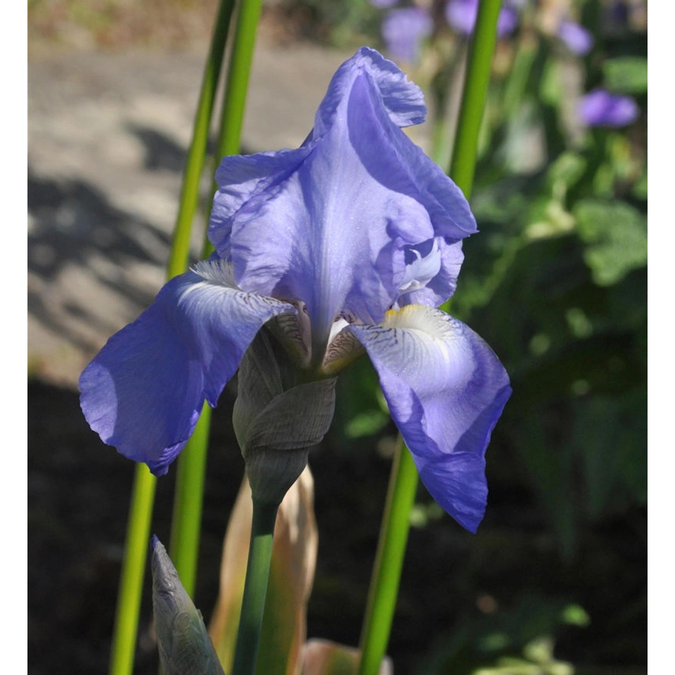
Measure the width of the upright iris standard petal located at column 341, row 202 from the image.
55 millimeters
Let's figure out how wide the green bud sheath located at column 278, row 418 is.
24 millimeters
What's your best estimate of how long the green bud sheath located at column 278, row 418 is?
42 millimeters
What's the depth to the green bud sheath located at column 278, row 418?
342 millimeters
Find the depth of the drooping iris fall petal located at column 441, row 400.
334 millimeters
